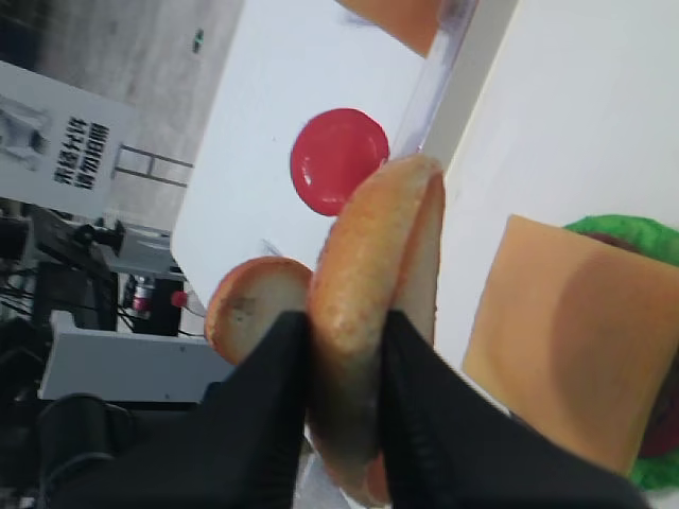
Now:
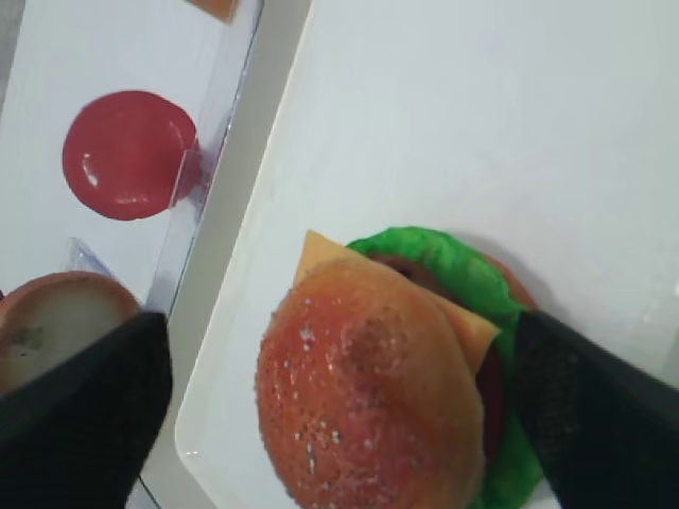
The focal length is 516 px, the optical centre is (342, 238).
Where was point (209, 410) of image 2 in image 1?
hidden
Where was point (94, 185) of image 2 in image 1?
[308, 183]
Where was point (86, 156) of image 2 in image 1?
[306, 159]
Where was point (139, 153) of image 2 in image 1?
[344, 159]
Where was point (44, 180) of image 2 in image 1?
[238, 193]
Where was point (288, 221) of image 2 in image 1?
[471, 219]
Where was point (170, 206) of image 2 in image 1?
hidden
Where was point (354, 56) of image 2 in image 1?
[547, 74]
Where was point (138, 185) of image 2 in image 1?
[340, 186]
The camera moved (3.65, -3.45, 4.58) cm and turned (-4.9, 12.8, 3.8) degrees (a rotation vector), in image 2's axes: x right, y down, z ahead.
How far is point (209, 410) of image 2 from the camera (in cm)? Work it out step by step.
Same point in image 1: hidden, so can't triangulate
Estimated depth: about 33.6 cm
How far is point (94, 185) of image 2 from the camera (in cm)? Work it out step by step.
Same point in image 1: (308, 183)
Lens distortion: small
With the camera's turn undone = (308, 183) rotated by (4.9, -12.8, -3.8) degrees = (182, 141)
Disparity in x = 182 - 94 = 88 px
Pixels from centre = 182 - 342 = -160 px
Depth = (focal length * move right - pixels from centre * move ahead) / disparity = (516 * 3.65 - (-160) * 4.58) / 88 = (1883.4 - (-732.8)) / 88 = 2616.2 / 88 = 29.7 cm
